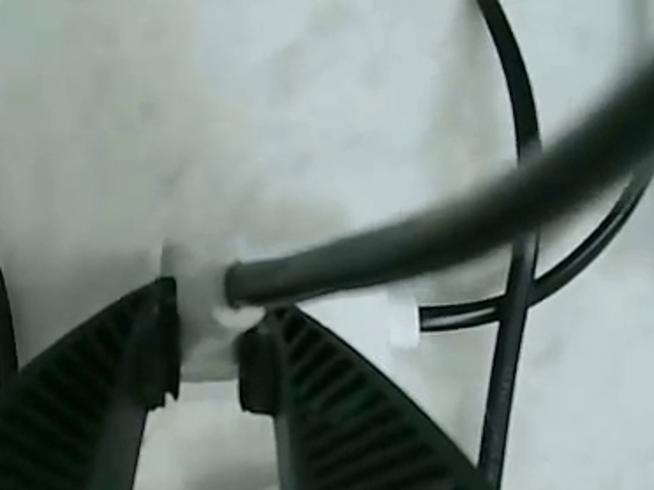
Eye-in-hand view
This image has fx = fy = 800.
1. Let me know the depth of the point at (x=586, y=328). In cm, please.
18.6cm
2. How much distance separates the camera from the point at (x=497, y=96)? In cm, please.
19.4cm
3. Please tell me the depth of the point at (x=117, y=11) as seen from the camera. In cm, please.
18.8cm
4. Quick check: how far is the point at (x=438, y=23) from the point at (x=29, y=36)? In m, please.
0.099m
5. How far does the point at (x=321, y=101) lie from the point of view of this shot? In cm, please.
18.9cm
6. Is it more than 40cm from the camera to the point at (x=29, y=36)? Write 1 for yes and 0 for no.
0
